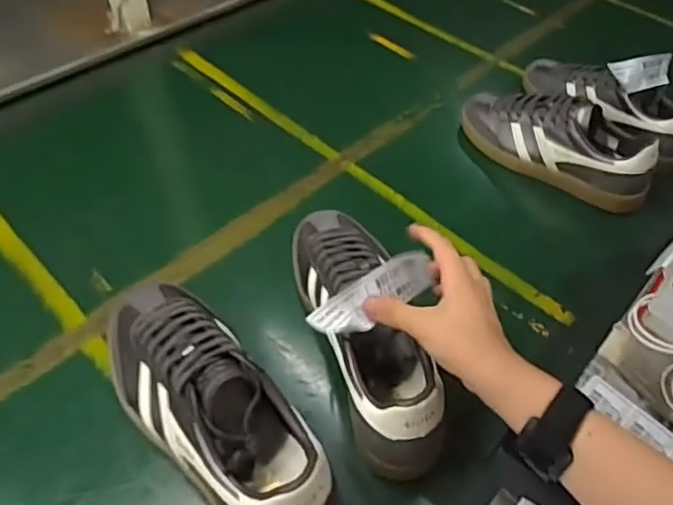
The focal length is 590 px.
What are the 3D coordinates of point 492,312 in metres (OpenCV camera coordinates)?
(0.123, 0.046, 0.462)

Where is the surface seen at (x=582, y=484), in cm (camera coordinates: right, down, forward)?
(15.7, 14.6, 37.7)

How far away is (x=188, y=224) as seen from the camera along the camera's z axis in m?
1.201

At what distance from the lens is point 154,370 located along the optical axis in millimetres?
507

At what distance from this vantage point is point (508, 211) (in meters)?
0.778

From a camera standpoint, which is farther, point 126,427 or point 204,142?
point 204,142

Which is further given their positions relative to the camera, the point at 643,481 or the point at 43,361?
the point at 43,361

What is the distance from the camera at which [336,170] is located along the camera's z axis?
0.741 meters

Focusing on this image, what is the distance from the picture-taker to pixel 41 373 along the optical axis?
0.577 meters

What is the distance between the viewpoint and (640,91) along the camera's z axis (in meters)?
0.711

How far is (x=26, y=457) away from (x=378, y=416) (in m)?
0.292

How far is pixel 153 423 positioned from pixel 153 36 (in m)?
0.642

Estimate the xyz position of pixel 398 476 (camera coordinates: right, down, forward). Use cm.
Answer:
(5.3, 18.3, 50.7)

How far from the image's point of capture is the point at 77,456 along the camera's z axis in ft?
1.744

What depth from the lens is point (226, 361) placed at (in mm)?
469

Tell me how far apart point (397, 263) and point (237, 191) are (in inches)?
30.54

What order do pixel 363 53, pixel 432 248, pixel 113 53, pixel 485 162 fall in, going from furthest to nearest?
pixel 363 53 > pixel 113 53 > pixel 485 162 > pixel 432 248

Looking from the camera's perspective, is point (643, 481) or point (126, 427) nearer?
point (643, 481)

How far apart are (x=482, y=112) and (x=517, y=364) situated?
43.7 centimetres

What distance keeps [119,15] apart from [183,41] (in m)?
0.135

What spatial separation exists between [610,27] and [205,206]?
0.827 meters

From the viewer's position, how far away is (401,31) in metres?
1.067

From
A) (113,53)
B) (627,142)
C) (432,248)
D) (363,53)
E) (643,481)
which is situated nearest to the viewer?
(643,481)
